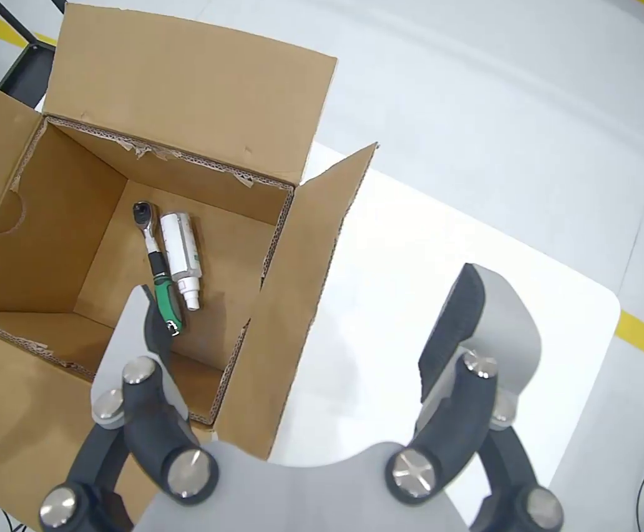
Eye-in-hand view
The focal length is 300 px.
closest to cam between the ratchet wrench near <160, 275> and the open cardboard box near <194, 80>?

the open cardboard box

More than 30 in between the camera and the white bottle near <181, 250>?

no

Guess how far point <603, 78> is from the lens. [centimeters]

approx. 118.7 cm

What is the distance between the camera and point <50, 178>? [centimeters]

approx. 31.9 cm

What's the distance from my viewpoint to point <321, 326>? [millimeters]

approx. 426 mm

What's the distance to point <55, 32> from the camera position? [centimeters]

approx. 114.4 cm

